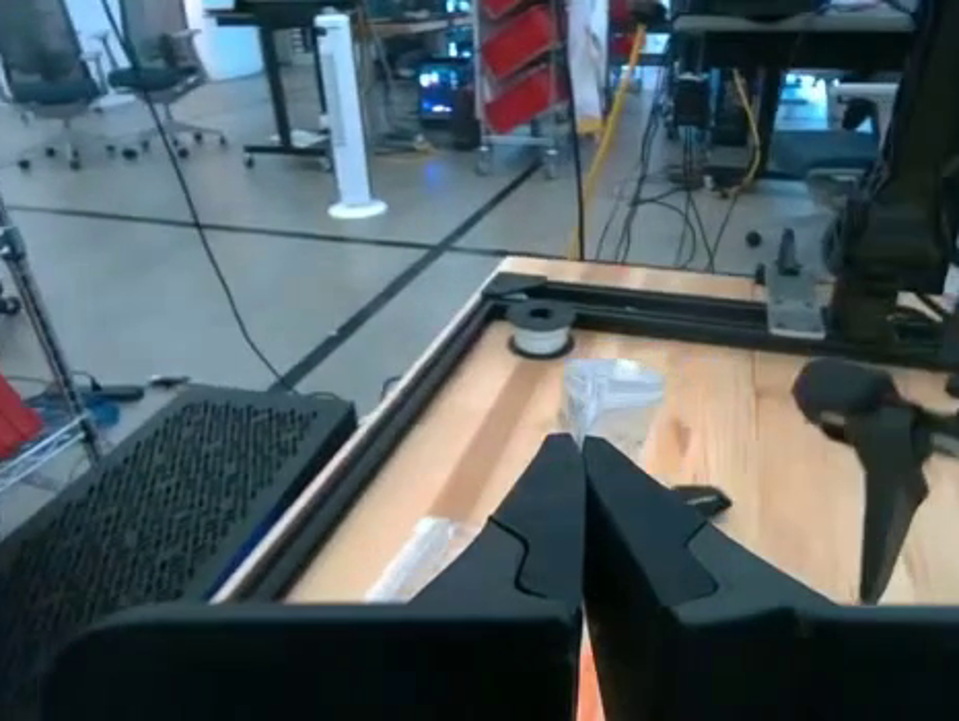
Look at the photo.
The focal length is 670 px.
What distance separates the small spool near (540, 318) from the camera? Tell me briefly.
Its depth is about 65.8 cm.
Would a ruler show the small spool near (540, 318) as wider than 3 cm?
Yes.
